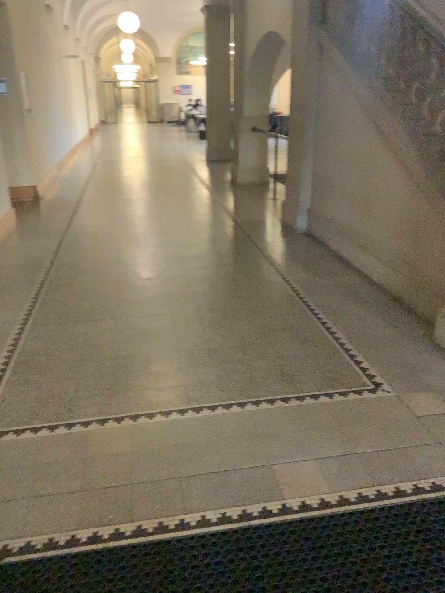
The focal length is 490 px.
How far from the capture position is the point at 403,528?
1.84 m

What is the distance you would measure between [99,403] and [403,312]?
2273mm

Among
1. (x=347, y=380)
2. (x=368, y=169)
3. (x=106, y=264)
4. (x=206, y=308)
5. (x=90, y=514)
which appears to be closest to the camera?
(x=90, y=514)

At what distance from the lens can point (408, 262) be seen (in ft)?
12.0

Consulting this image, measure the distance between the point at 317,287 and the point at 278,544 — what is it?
2582 millimetres

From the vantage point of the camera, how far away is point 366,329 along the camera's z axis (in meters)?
3.38

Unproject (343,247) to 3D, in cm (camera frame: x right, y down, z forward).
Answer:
(117, -41, 476)

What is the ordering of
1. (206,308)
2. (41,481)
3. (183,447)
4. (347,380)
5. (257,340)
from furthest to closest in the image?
(206,308) → (257,340) → (347,380) → (183,447) → (41,481)

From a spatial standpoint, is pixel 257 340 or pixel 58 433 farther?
pixel 257 340

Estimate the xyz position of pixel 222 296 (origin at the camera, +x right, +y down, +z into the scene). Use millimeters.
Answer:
(8, 52, 3953)

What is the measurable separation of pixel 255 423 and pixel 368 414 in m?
0.58

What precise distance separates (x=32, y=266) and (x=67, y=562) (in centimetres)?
343

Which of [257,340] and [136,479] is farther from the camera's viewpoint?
[257,340]

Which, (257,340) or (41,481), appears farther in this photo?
(257,340)

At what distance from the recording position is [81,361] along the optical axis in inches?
119

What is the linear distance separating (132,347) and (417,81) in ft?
9.07

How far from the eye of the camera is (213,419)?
97.4 inches

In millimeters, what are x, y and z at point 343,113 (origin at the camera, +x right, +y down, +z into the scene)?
(1130, -1643, 4594)

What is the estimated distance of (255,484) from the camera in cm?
206

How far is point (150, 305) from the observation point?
3.79 metres

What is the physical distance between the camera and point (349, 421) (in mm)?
2436

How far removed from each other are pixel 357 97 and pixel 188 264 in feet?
6.91

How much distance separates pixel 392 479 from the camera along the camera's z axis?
2070 millimetres
